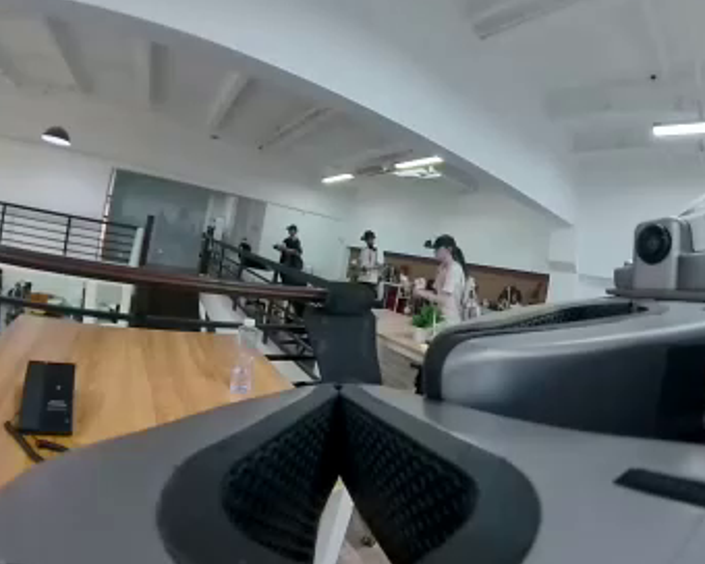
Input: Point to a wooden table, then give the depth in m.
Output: (150,399), 0.77 m
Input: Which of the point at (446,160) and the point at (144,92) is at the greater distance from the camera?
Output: the point at (144,92)
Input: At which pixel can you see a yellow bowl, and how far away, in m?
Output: I can't find the yellow bowl in this picture.
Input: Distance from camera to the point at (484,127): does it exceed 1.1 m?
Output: yes
